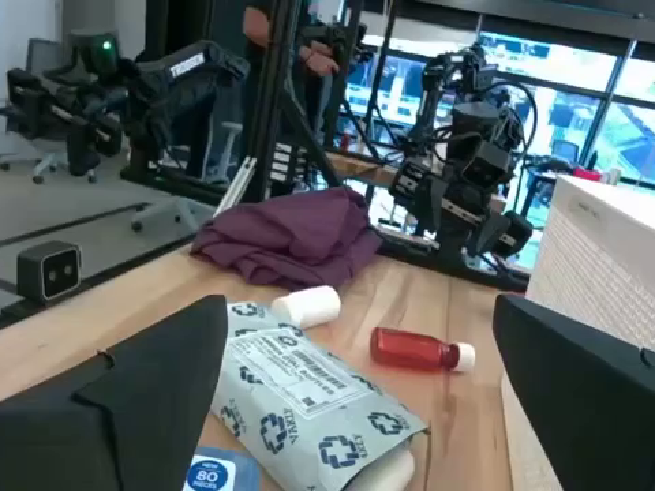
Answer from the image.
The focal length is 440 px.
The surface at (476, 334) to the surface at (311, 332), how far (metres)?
0.218 metres
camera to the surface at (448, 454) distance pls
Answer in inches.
13.4 inches
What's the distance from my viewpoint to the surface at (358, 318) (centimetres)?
53.3 centimetres
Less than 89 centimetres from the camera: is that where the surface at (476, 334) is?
yes
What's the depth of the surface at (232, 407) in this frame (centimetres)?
32.0 centimetres
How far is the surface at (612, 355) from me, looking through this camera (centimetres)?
7.6 centimetres
